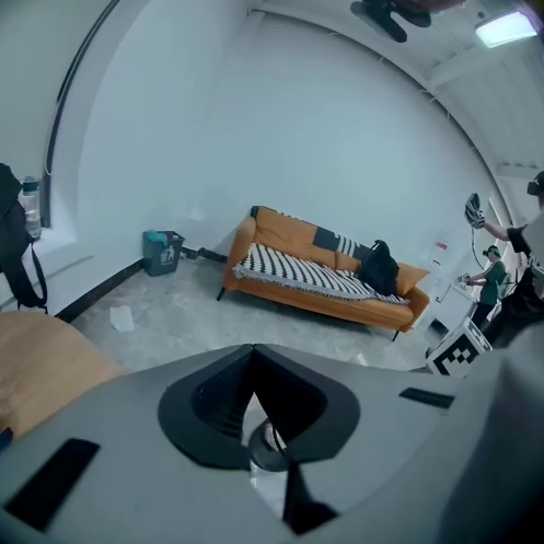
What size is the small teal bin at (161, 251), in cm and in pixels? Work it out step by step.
True size ~ 26.0 cm
Edges: (142, 253), (180, 253)
Size in the image = 180 - 142 = 38 px
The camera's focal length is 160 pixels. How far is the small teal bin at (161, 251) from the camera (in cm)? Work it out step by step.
Depth = focal length * true size / size in the image = 160 * 26.0 / 38 = 109.5 cm
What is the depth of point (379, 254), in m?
1.124
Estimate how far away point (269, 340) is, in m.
0.895
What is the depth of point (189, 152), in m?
1.154
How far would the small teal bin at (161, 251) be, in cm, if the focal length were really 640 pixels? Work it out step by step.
Depth = focal length * true size / size in the image = 640 * 26.0 / 38 = 437.9 cm
